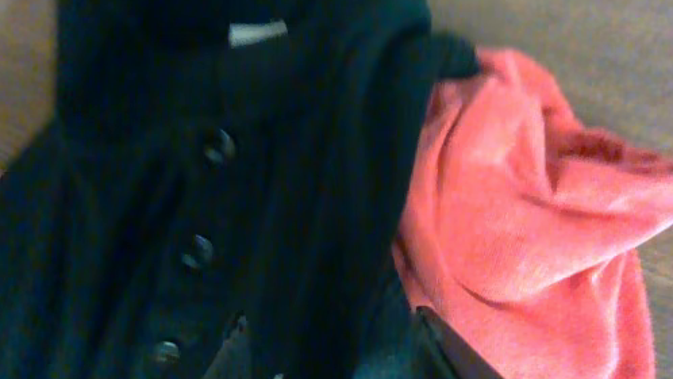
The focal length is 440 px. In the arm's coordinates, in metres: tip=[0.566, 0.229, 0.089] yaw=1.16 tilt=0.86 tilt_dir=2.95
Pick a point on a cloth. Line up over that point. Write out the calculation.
Cloth: pixel (541, 199)
Spot straight below the gripper: (360, 335)
Gap right in the image ≈ 0.058 m
Gap up in the image ≈ 0.042 m
Image right, in the arm's axes = (cos(yaw), sin(yaw)) = (cos(1.16), sin(1.16)) = (0.399, 0.917)
Image up, in the arm's axes = (-sin(yaw), cos(yaw)) = (-0.917, 0.399)
Move = gap right × image right + gap up × image up = 0.058 × (0.399, 0.917) + 0.042 × (-0.917, 0.399) = (-0.015, 0.070) m
Goal = tip + move = (0.566, 0.229) + (-0.015, 0.070) = (0.551, 0.299) m
Length of the move = √((-0.015)² + 0.070²) = 0.072 m
Lined up before the move (within 0.02 m)? 0.072 ≥ 0.02, so no
